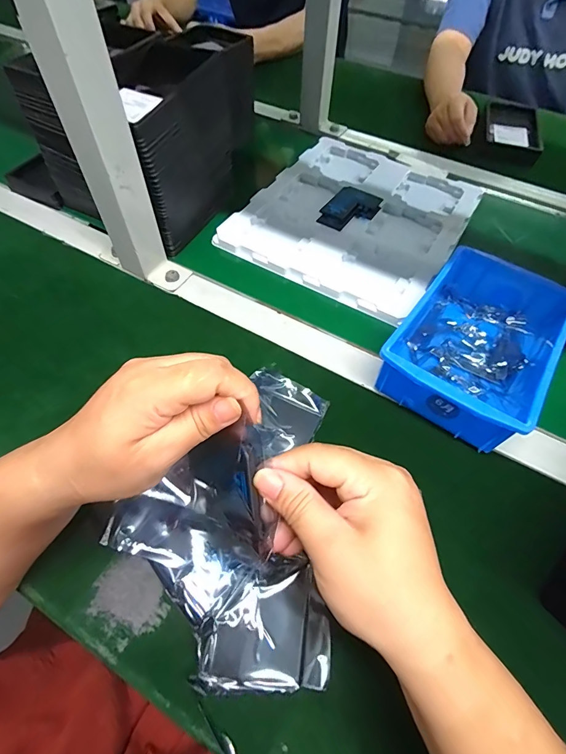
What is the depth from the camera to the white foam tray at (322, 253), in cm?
53.1
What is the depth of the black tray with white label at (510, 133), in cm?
67.5
